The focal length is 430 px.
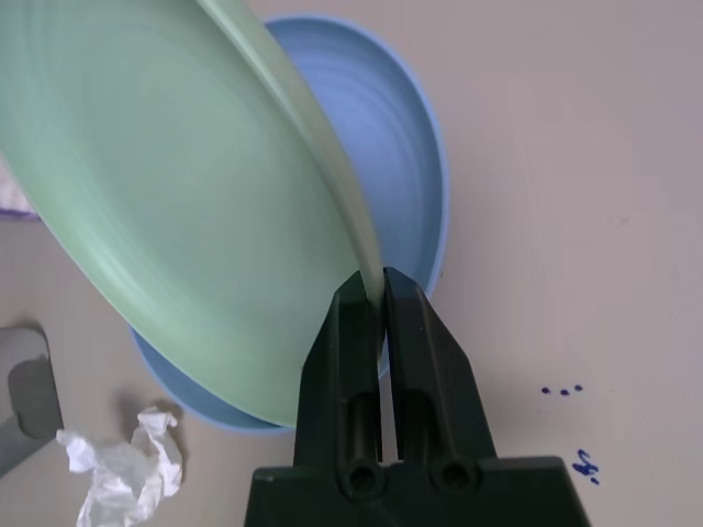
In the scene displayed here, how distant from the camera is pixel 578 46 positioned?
15.6cm

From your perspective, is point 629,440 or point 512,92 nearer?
point 629,440

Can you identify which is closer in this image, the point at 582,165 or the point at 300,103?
the point at 300,103

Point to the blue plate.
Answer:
[400, 155]

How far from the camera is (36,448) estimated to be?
11.21 inches

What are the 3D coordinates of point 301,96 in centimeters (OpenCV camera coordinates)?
(-0.9, -3.2, 8.3)

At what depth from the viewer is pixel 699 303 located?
13.2 cm

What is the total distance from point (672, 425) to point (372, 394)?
109mm

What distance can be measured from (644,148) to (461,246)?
6.8cm

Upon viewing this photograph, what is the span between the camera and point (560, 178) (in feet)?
0.51

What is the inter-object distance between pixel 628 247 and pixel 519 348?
0.05 m

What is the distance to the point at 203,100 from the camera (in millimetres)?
129

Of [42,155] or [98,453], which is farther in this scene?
[98,453]

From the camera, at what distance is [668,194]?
139 mm

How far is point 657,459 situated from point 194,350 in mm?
173

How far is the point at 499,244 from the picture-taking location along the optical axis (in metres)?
0.16

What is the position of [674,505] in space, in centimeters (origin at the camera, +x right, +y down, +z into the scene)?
(9.9, 7.3, 12.9)

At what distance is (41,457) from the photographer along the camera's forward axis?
0.28 meters
